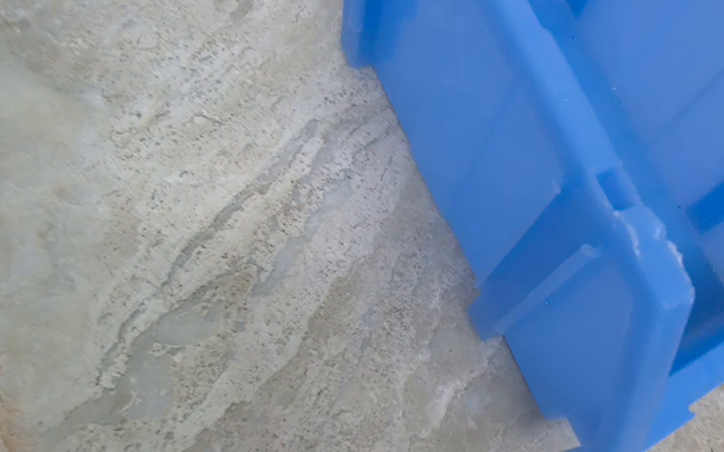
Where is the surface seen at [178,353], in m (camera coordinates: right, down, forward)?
(-0.064, 0.045, 0.212)

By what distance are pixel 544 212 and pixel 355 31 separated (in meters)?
0.134

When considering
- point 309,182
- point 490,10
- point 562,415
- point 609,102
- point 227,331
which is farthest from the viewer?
point 609,102

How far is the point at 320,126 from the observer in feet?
0.849

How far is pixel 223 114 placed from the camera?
0.256 metres

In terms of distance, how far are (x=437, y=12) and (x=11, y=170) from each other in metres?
0.168

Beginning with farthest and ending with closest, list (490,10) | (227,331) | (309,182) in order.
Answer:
(309,182) > (227,331) > (490,10)

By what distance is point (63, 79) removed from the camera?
25.4 centimetres

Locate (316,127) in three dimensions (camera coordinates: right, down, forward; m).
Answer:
(-0.018, -0.040, 0.258)

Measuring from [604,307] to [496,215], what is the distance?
0.062 metres

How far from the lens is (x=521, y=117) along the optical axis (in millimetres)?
159

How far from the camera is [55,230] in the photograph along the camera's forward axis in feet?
0.747

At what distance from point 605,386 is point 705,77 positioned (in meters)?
0.165

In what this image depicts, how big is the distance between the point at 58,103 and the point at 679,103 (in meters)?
0.275

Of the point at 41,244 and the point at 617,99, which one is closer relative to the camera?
the point at 41,244

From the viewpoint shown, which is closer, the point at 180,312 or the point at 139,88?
the point at 180,312

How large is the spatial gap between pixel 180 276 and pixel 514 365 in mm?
138

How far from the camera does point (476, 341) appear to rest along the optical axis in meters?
0.224

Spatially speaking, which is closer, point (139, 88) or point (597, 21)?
point (139, 88)

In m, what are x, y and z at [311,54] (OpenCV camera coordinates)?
(-0.020, -0.074, 0.274)

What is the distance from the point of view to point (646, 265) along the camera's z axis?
0.118 m

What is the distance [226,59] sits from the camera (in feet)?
0.876

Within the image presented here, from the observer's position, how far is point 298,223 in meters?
0.238
